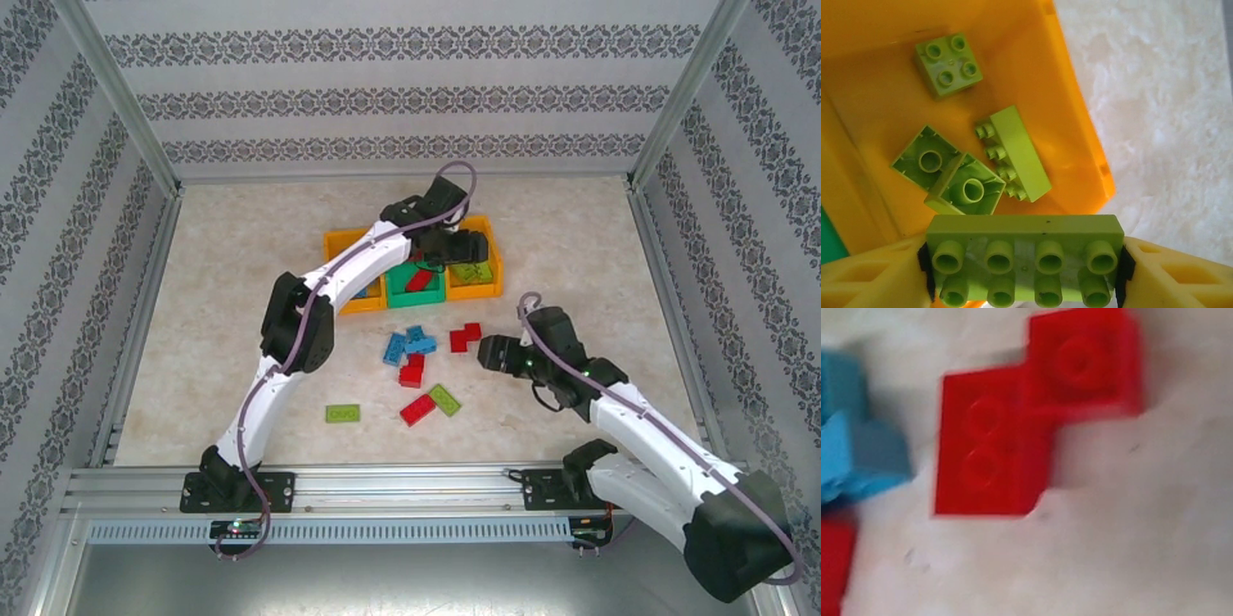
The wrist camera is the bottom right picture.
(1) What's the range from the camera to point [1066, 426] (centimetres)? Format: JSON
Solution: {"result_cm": 19.4}
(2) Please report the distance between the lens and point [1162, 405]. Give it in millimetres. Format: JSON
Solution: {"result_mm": 178}
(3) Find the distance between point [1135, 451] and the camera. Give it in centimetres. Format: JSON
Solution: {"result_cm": 18.0}
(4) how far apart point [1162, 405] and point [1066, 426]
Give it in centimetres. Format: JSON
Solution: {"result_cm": 3.4}
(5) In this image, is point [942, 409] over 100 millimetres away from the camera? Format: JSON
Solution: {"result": true}
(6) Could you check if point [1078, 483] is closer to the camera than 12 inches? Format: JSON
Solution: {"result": true}
